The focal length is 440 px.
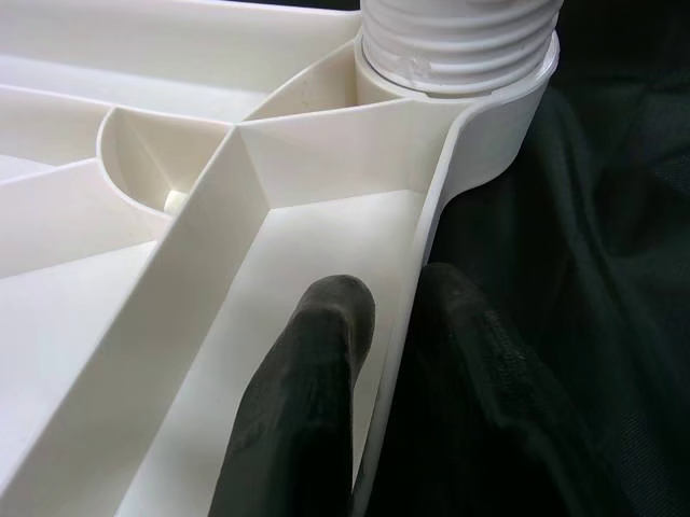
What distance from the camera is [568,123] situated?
0.14 meters

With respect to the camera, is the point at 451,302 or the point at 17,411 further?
the point at 17,411

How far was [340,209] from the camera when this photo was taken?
0.14m

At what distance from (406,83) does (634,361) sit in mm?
85

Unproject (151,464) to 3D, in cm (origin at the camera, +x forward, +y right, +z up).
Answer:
(11.0, -5.0, -5.3)

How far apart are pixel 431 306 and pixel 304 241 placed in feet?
0.24

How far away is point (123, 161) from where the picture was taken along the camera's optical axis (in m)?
0.13

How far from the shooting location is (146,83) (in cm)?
17.5

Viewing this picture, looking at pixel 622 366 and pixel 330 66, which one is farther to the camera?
pixel 330 66

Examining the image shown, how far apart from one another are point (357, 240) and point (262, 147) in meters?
0.04

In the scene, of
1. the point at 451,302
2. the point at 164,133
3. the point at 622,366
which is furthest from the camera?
the point at 164,133

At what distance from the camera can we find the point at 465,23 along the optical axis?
0.302 feet

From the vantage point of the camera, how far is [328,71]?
129 millimetres

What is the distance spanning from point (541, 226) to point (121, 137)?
126mm

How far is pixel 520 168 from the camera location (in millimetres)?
132

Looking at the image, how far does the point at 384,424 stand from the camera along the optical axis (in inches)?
2.78

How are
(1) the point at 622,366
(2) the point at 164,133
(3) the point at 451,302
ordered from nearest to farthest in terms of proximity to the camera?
(3) the point at 451,302 < (1) the point at 622,366 < (2) the point at 164,133

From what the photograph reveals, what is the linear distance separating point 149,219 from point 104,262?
0.084 ft

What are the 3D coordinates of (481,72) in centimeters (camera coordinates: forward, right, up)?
(10.2, 3.1, 4.4)

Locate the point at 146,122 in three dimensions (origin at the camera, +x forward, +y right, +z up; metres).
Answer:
(0.126, -0.059, 0.040)

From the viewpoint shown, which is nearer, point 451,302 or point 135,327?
point 451,302

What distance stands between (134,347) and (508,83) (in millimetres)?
110

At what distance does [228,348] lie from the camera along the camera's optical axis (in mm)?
126
